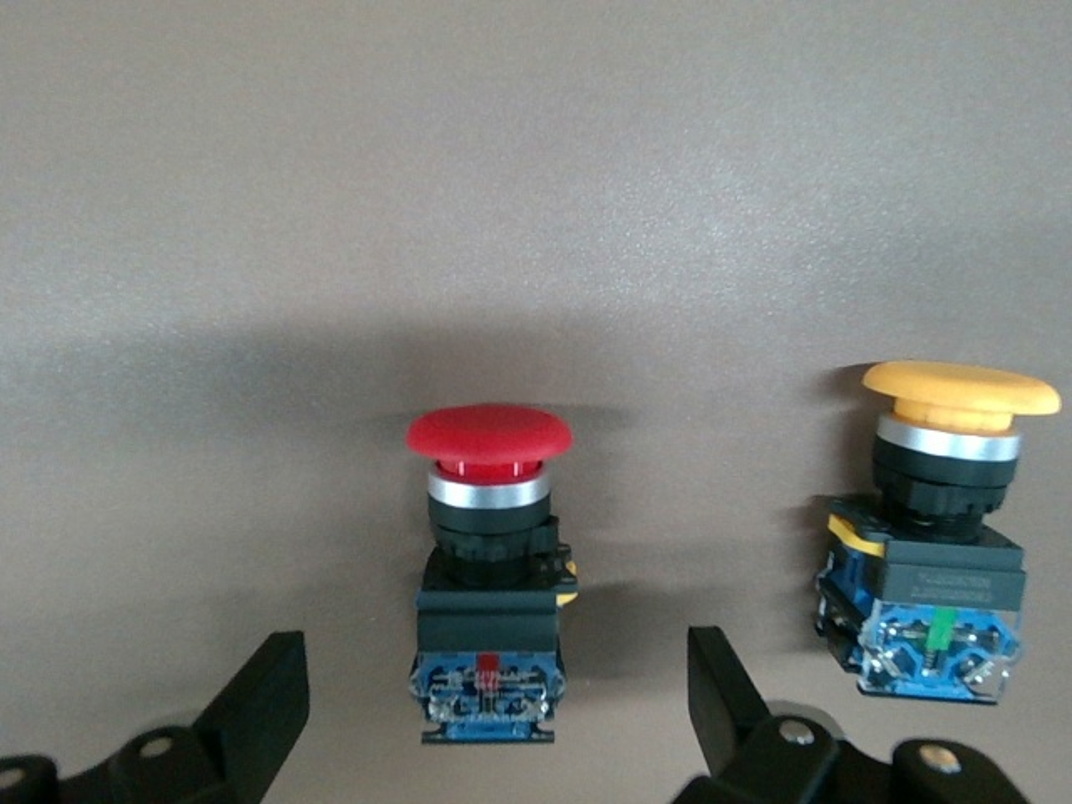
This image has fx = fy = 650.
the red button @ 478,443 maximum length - 0.037 m
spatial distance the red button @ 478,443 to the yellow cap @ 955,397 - 0.104 m
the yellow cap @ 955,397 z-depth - 0.138 m
